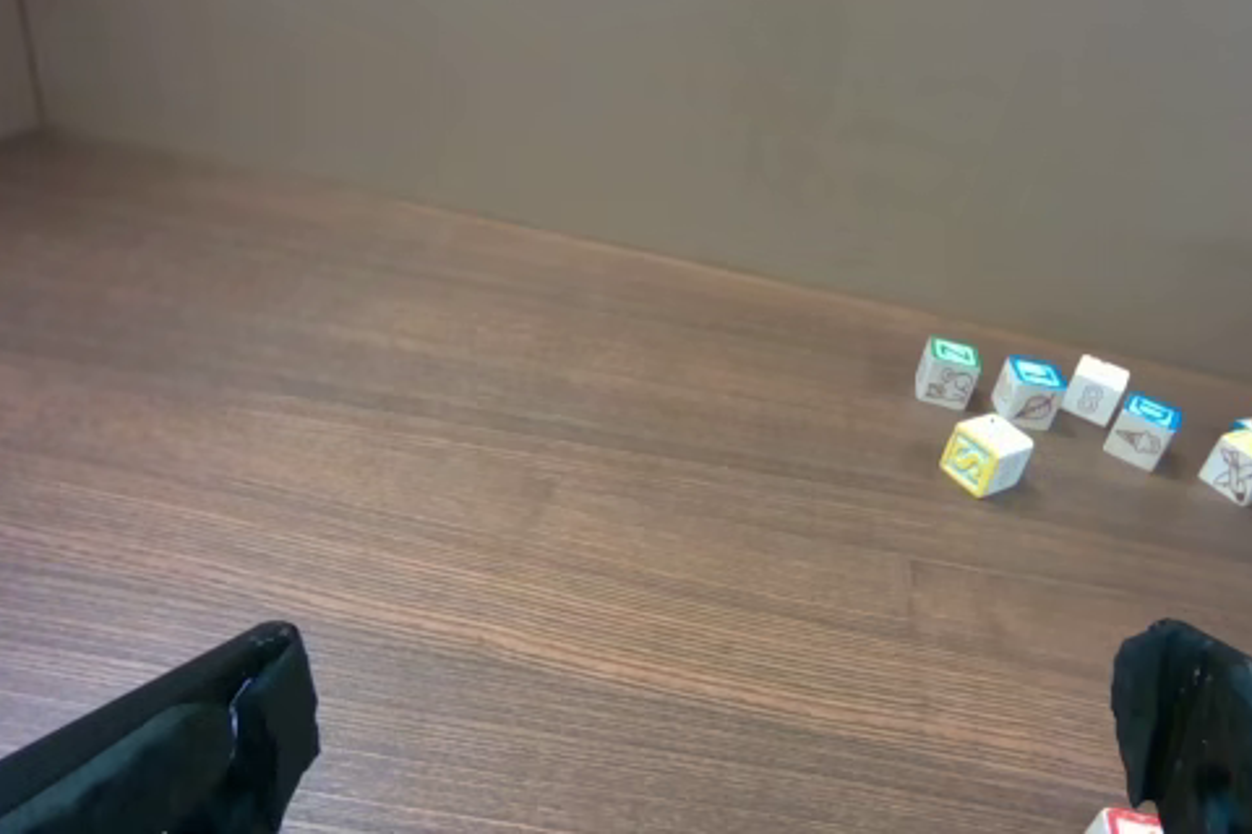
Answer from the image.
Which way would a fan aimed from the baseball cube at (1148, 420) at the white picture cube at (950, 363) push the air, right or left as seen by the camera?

left

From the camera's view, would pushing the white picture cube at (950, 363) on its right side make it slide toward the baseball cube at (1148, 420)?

no

